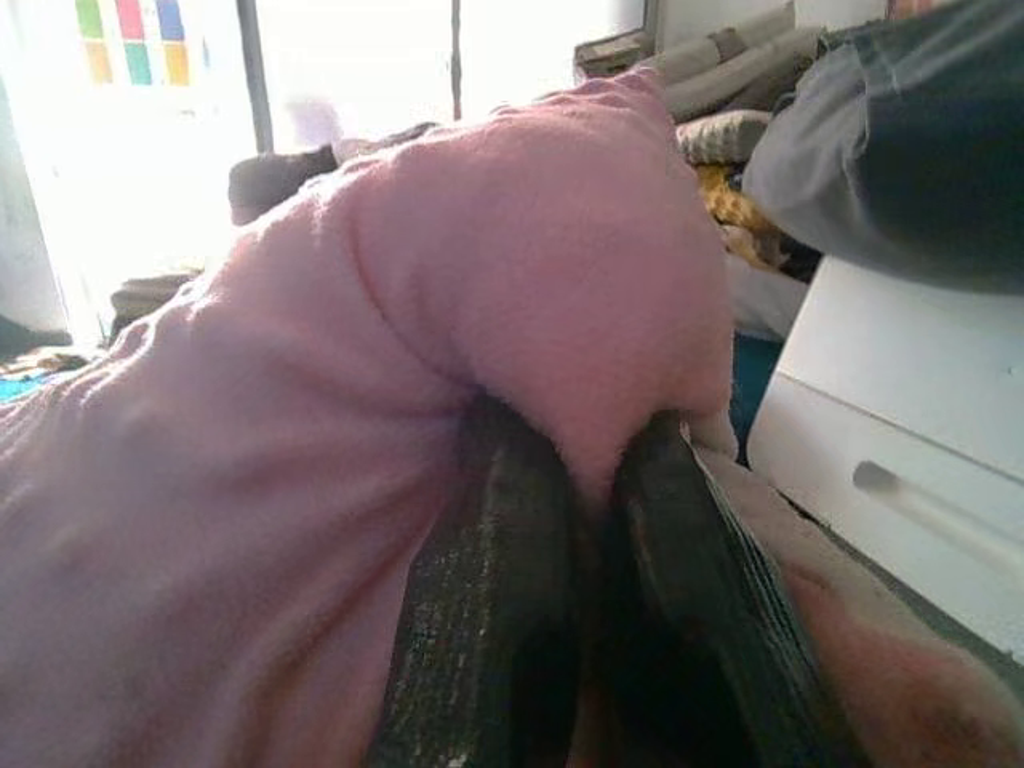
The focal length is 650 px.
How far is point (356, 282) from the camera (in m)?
0.10
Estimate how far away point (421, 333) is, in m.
0.09
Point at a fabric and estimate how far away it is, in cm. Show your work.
Position in the image: (727, 136)
Edge pixels: (724, 112), (724, 164)
Size in the image = 164 - 112 = 52 px
True size ≈ 6.3 cm
Depth = focal length × true size / size in the image = 650 × 6.3 / 52 = 78.8 cm
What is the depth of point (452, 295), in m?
0.09
